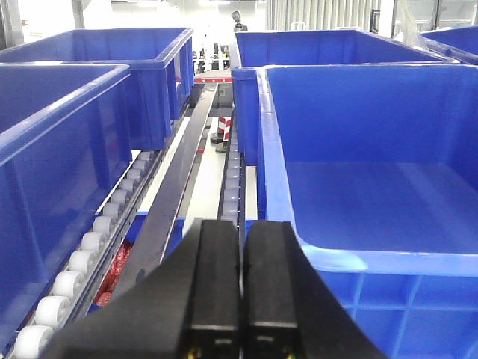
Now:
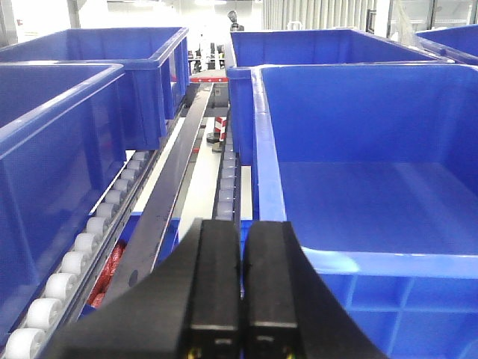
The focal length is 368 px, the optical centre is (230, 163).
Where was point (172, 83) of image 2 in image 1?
[177, 83]
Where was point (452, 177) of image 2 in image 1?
[457, 178]
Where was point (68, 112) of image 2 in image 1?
[75, 112]
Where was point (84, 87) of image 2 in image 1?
[91, 88]
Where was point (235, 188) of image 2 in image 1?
[240, 187]
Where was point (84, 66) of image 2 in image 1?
[90, 67]
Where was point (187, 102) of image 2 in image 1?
[192, 102]
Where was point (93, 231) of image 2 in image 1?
[100, 230]
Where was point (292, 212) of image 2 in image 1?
[299, 212]
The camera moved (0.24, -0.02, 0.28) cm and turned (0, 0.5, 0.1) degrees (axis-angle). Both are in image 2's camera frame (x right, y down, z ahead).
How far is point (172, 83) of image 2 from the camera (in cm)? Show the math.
Same point in image 1: (177, 83)
Lens distortion: small
Without the rotation = (177, 83) rotated by (0, -0.5, -0.1) degrees = (174, 83)
Parallax in x = 174 - 172 = 2 px, too small to triangulate
Depth ≈ 84.2 cm
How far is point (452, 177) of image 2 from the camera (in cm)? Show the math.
Same point in image 1: (457, 178)
Lens distortion: small
Without the rotation = (457, 178) rotated by (0, -0.5, -0.1) degrees = (453, 178)
Parallax in x = 453 - 452 = 1 px, too small to triangulate
Depth ≈ 56.4 cm
